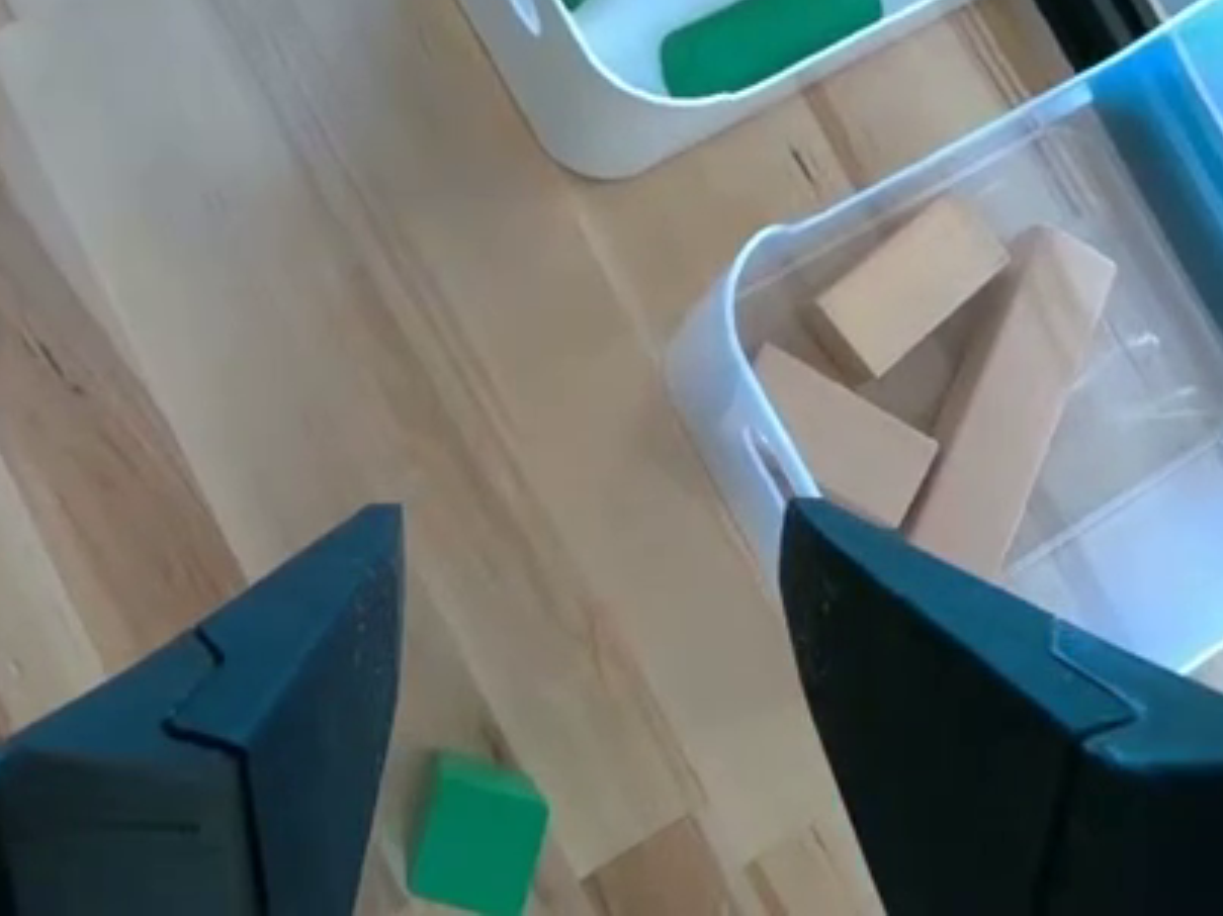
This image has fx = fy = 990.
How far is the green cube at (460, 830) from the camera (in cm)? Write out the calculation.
Physical size ≈ 3.4 cm
Edge pixels: (410, 818), (540, 850)
Size in pixels = √((540 - 410)² + (850 - 818)²) = 134 px
Depth = focal length · physical size / size in pixels = 990 · 3.4 / 134 = 25.1 cm
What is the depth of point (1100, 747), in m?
0.058
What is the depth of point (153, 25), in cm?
29.3
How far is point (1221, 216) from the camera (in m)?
0.313
